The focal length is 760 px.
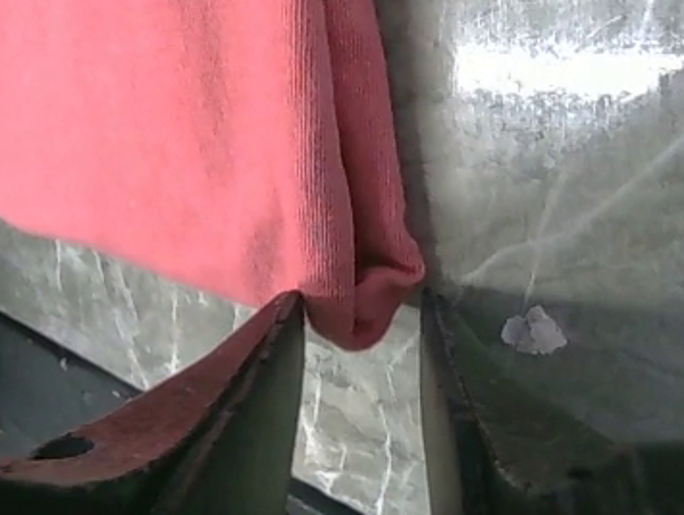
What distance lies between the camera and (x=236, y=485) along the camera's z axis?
9.0cm

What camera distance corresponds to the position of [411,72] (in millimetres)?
129

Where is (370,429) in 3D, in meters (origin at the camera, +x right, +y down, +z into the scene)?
(0.007, 0.041, 0.184)

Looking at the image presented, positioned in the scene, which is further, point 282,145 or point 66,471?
point 282,145

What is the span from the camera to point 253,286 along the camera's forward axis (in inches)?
6.85

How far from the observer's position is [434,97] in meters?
0.128

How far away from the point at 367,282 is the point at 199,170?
0.185 feet

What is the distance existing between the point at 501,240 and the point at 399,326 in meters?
0.038

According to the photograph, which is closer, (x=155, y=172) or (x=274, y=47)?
(x=274, y=47)

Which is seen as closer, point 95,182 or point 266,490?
point 266,490

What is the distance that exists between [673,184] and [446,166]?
0.041 m

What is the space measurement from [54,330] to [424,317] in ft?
0.745

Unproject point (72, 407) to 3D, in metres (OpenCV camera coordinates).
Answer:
(-0.116, 0.065, 0.337)

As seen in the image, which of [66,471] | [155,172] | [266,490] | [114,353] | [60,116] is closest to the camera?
[66,471]

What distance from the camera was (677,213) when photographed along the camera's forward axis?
106 millimetres

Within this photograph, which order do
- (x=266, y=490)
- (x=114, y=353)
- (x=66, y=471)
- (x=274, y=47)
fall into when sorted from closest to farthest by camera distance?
(x=66, y=471) → (x=266, y=490) → (x=274, y=47) → (x=114, y=353)

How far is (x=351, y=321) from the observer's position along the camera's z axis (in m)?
0.148

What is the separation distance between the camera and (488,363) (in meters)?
0.107

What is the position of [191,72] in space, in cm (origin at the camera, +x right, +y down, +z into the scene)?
(-3.2, -4.0, 16.2)

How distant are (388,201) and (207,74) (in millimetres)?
49

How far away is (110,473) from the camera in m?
0.067

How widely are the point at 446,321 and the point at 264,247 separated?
0.169 feet

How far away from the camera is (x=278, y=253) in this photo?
15.8cm
